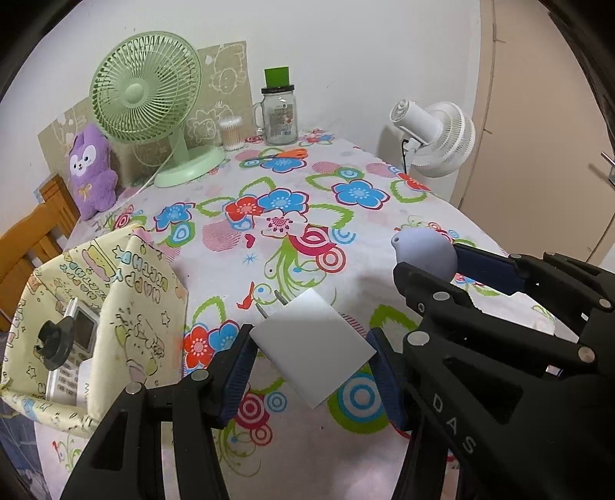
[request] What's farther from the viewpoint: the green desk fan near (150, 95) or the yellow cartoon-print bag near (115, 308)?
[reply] The green desk fan.
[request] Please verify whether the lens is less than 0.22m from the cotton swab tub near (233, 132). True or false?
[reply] False.
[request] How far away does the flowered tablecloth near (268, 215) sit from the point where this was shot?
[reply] 0.30m.
